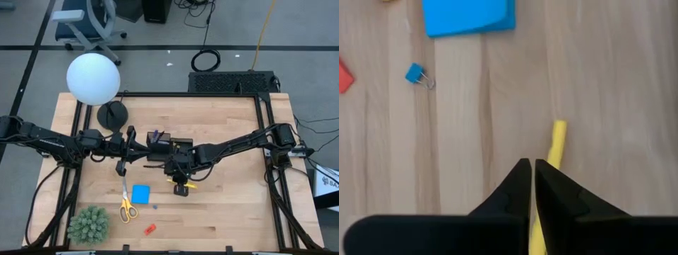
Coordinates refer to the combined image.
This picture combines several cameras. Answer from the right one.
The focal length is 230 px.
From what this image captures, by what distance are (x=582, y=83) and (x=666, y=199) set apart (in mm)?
96

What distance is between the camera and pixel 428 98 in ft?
0.636

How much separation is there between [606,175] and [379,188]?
0.615ft

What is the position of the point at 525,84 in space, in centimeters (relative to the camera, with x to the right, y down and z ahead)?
(1.3, -3.3, 17.6)

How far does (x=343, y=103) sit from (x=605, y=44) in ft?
0.771

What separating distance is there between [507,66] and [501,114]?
0.126 feet

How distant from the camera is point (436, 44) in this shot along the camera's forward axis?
0.196 m

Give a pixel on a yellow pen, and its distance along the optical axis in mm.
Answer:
(558, 138), 164 mm

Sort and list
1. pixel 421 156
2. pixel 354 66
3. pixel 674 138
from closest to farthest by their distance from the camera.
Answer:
pixel 674 138
pixel 421 156
pixel 354 66

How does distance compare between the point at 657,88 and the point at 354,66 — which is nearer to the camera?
the point at 657,88

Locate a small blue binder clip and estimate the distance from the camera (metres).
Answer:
(416, 73), 0.193 metres

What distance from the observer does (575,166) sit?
164 mm

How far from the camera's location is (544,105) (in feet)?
0.563

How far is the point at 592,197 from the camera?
67mm

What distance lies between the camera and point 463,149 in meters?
0.184

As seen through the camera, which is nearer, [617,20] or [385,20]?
[617,20]

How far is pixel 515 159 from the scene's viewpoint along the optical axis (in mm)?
174

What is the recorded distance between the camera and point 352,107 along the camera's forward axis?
211 mm

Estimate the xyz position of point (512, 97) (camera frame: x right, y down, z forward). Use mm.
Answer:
(3, -23, 178)
